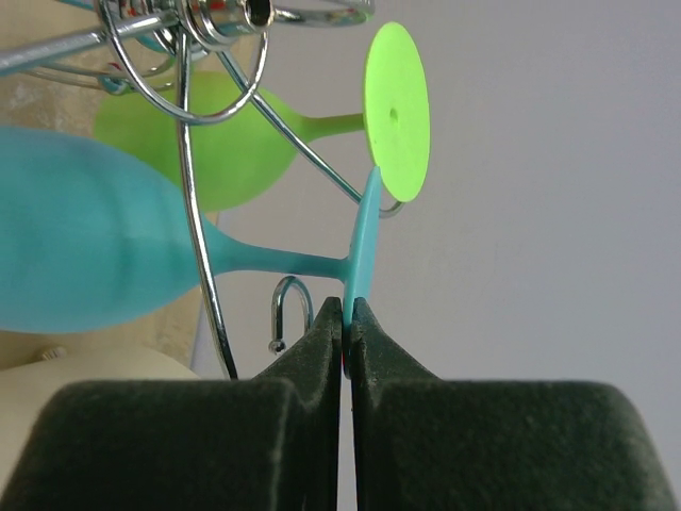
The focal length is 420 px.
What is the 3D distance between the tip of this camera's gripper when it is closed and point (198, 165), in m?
0.116

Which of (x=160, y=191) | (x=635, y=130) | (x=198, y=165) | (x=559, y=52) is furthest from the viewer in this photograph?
(x=559, y=52)

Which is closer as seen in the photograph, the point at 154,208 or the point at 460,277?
the point at 154,208

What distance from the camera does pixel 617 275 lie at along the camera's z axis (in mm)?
380

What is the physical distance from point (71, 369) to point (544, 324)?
0.416 meters

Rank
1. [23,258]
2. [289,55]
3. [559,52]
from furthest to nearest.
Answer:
[289,55] → [559,52] → [23,258]

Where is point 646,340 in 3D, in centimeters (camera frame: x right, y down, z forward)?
(26.7, 7.0, 36.8)

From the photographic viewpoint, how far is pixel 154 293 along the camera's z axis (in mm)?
145

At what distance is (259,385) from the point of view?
0.114 ft

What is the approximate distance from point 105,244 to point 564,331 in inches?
15.54

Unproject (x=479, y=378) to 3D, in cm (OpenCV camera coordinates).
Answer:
(13.4, 12.0, 42.5)

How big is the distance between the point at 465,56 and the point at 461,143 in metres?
0.094

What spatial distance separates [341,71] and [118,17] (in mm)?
451

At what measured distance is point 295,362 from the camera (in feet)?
0.296

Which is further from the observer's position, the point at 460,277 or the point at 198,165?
the point at 460,277

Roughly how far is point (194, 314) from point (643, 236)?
51.9 centimetres

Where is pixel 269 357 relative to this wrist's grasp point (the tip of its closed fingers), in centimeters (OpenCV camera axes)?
(-10.0, 10.8, 39.1)

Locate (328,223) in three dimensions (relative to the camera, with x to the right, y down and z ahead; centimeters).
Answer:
(-2.3, -4.6, 50.8)

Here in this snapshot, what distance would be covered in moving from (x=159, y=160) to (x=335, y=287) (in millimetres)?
308

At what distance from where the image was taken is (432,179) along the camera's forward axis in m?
0.456

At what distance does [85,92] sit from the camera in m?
0.384

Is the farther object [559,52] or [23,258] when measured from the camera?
[559,52]

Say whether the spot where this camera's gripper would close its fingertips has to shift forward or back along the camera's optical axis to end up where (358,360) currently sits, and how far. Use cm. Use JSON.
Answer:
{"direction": "back", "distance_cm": 5.7}

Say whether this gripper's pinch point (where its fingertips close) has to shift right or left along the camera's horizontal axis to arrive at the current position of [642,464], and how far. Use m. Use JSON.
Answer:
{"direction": "right", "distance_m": 0.023}

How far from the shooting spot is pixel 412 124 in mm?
199

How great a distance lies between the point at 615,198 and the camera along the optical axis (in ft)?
1.258

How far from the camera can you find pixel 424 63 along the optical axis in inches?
18.26
